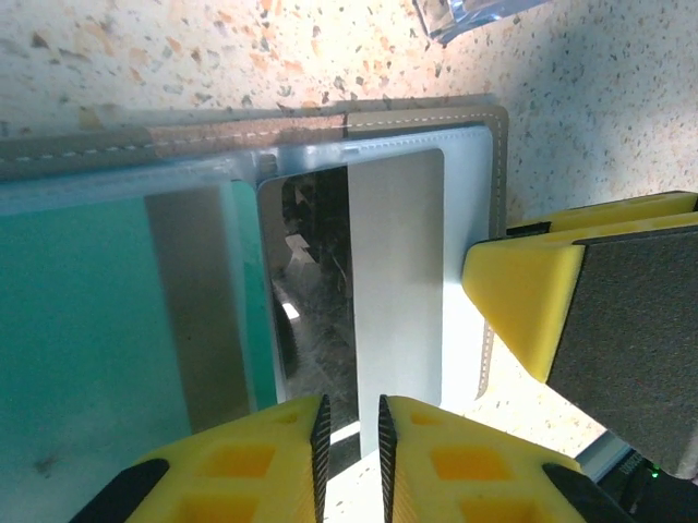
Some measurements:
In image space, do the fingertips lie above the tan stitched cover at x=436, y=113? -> No.
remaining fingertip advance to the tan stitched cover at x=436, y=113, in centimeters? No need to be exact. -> It's 6 cm.
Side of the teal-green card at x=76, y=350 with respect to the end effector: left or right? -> Left, as far as I can tell.
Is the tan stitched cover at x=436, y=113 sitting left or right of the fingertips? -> The answer is right.
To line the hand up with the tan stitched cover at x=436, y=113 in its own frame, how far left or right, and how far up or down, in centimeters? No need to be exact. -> It's 2 cm to the right and 6 cm up in the gripper's frame.
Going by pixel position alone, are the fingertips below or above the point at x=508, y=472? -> In the camera image, the fingertips are above the point at x=508, y=472.
